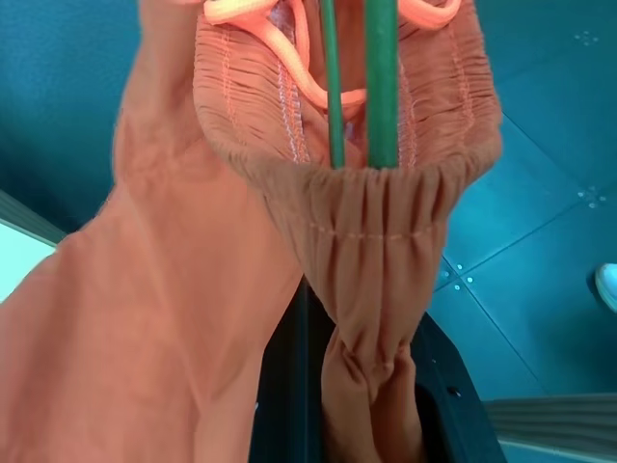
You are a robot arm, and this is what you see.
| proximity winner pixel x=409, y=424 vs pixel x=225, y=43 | pixel x=409, y=424 |
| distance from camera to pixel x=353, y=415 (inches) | 2 |
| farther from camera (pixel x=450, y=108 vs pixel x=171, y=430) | pixel x=171, y=430 |
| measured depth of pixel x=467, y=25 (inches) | 4 |
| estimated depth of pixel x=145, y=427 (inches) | 6 |
